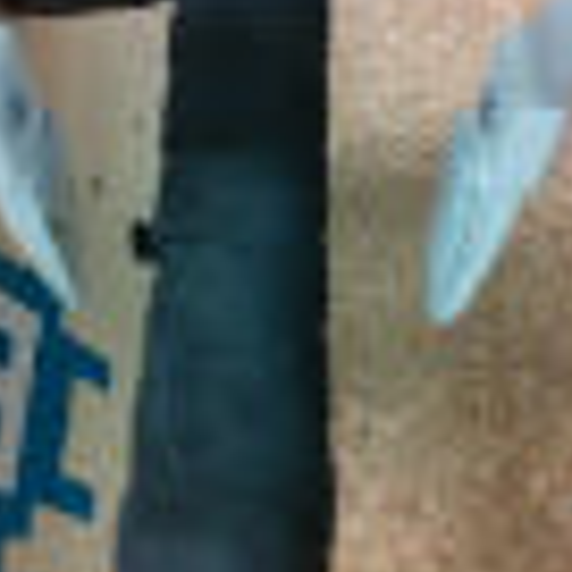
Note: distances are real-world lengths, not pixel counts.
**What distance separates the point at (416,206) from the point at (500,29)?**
around 0.066 m

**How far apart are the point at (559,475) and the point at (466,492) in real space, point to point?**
around 0.025 m

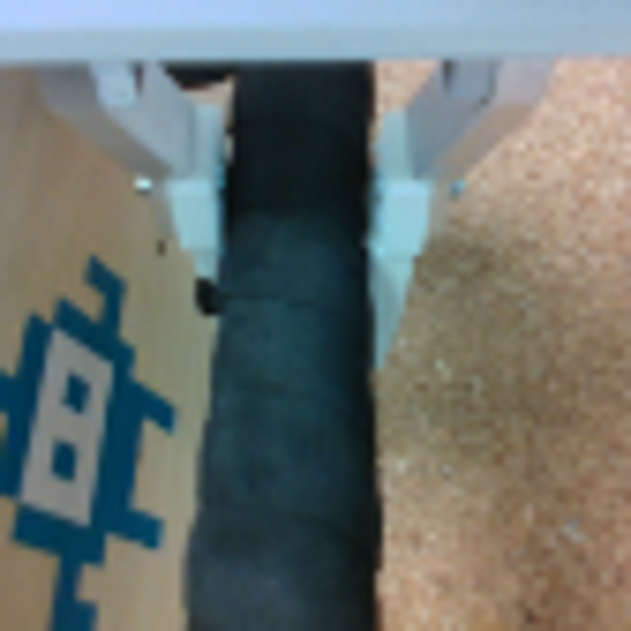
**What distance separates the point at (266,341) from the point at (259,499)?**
around 0.027 m

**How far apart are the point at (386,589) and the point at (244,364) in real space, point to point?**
around 0.139 m

